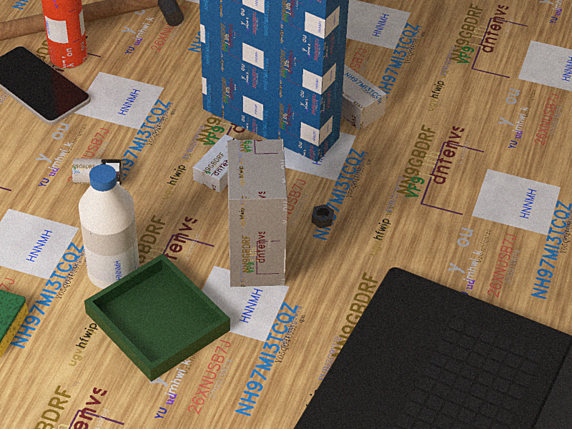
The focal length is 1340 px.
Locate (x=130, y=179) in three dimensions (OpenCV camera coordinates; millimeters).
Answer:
(-200, -45, 1725)

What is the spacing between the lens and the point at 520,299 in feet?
5.26

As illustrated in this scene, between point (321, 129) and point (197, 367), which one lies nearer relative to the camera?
point (197, 367)

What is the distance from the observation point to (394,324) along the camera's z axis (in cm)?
155.9

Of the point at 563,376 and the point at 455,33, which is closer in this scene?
the point at 563,376

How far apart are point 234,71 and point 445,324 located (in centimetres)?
43.4

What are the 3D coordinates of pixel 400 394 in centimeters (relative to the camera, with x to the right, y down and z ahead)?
(12.8, 20.0, 149.3)

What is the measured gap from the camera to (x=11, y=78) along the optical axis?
183.9cm

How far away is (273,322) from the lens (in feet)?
5.16

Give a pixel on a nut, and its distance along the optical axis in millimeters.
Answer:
(322,211), 1686 millimeters

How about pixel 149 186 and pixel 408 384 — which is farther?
pixel 149 186

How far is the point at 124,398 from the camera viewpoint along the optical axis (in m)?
1.50

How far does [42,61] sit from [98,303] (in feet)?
1.47

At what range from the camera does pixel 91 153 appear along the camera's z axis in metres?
1.76

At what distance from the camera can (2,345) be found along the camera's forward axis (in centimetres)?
152.3

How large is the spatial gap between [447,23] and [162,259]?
2.012ft

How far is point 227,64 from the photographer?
5.670 ft

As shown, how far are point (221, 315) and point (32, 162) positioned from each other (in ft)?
1.21

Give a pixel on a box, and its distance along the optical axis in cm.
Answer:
(257, 212), 151.2 cm
